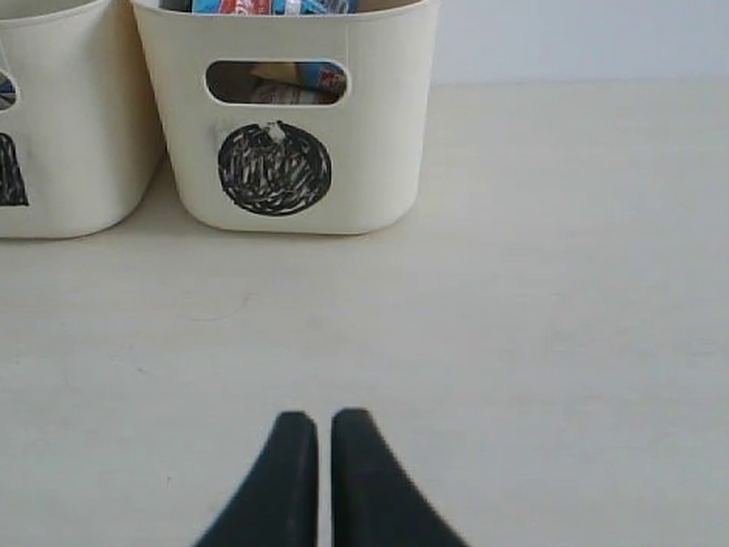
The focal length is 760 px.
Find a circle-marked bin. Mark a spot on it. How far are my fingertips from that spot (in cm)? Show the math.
Where the fingertips would meet: at (325, 461), depth ~ 12.0 cm
Circle-marked bin: at (328, 168), depth ~ 44.1 cm
Forward = object depth - fingertip depth = 44.1 - 12.0 = 32.1 cm
Right of the fingertips ~ 0.0 cm
Down from the fingertips ~ -8.4 cm
Straight-line distance = sqrt(forward**2 + right**2 + down**2) = sqrt(32.1**2 + 0.0**2 + (-8.4)**2) = 33.2 cm
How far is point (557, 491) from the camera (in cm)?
32.1
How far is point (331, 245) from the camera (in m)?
0.473
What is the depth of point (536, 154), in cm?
56.1
